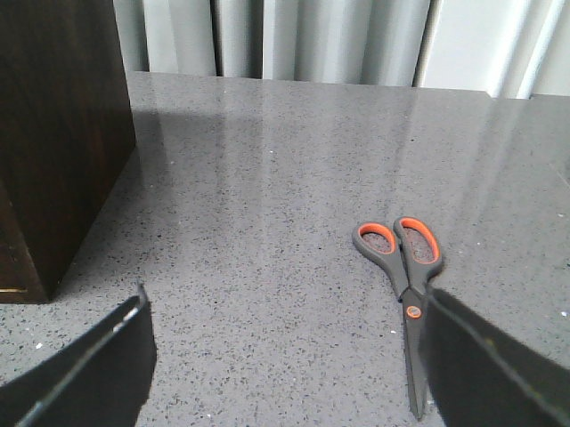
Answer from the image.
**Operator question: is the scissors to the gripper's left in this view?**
No

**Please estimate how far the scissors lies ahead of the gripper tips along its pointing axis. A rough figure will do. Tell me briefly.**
It's 222 millimeters.

